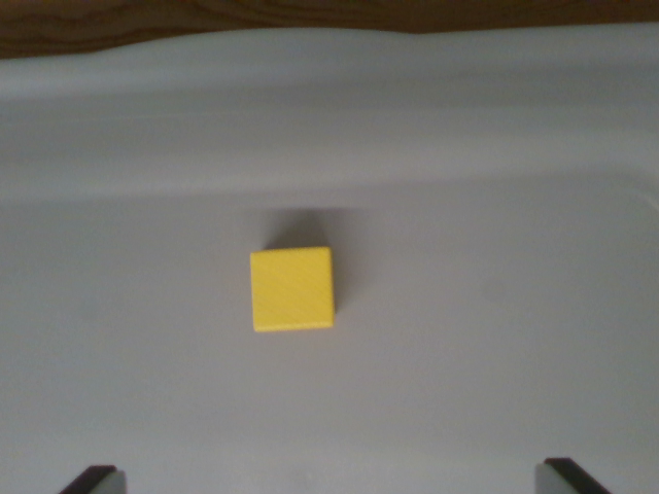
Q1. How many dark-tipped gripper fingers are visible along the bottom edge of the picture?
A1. There are two gripper fingers visible.

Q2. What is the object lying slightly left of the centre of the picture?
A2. A yellow cube

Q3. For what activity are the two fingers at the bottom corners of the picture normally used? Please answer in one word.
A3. Gripping

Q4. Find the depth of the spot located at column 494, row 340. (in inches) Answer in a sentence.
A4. Looking through the camera, the spot located at column 494, row 340 is about 15.0 in away.

